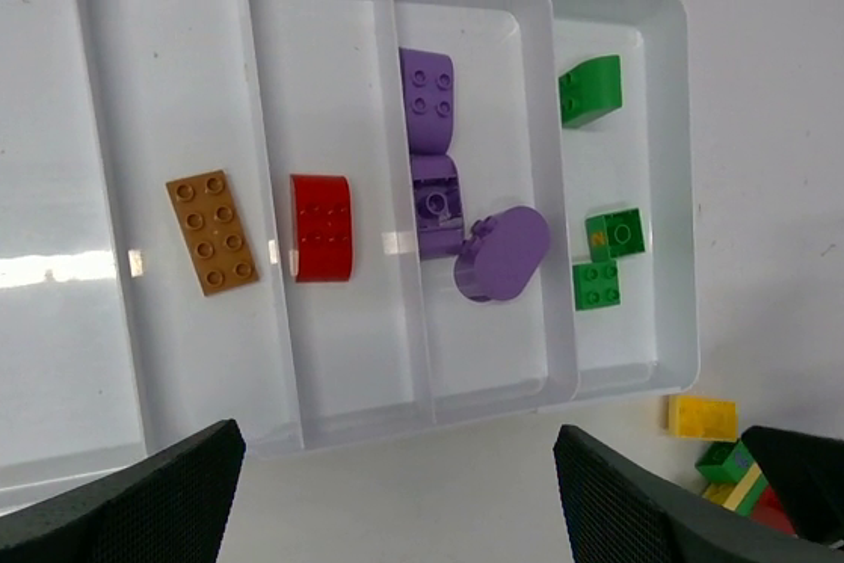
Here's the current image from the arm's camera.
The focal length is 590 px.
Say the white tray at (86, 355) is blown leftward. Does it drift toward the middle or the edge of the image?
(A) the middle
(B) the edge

(B)

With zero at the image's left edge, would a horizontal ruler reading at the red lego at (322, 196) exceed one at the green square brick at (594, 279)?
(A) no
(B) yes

(A)

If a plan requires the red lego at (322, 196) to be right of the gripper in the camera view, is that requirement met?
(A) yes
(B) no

(B)

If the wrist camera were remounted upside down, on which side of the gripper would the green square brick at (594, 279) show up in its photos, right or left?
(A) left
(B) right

(A)

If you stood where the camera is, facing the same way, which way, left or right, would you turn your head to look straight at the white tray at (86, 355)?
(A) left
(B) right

(A)

